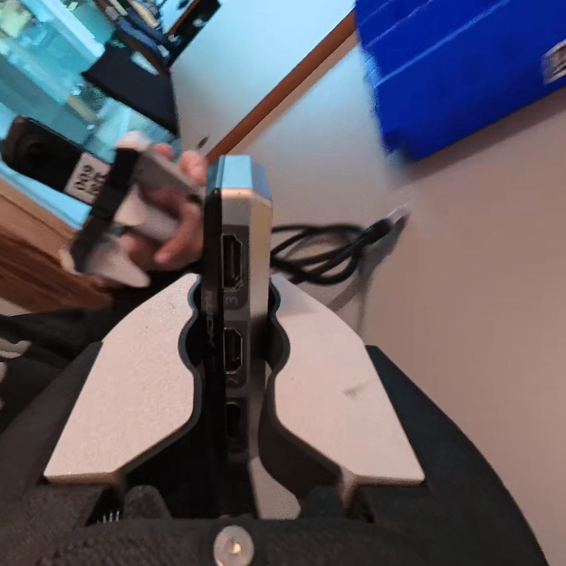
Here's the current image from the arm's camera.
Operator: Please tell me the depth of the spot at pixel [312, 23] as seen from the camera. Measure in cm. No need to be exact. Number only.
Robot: 74
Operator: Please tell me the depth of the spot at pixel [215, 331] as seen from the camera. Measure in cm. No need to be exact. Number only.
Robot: 10
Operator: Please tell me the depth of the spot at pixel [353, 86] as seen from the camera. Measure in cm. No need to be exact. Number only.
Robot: 57
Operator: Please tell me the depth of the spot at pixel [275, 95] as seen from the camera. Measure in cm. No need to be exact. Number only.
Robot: 69
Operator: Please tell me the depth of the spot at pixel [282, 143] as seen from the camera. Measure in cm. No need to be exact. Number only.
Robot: 60
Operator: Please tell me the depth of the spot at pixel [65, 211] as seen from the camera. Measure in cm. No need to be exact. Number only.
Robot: 342
